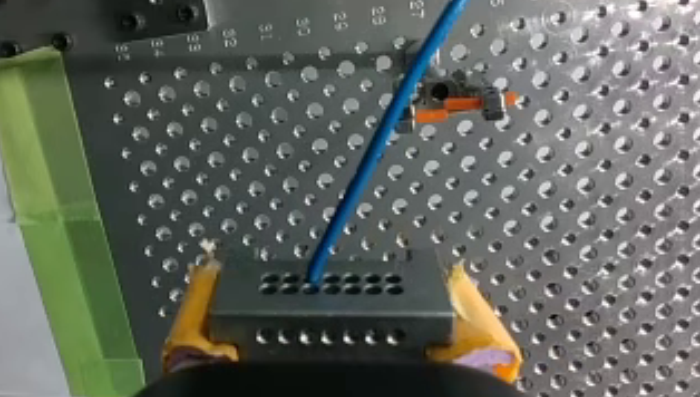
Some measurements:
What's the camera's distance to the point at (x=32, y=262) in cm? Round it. about 40 cm
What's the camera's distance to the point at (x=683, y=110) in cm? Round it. about 36 cm
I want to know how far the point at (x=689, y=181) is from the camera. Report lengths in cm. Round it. about 37 cm
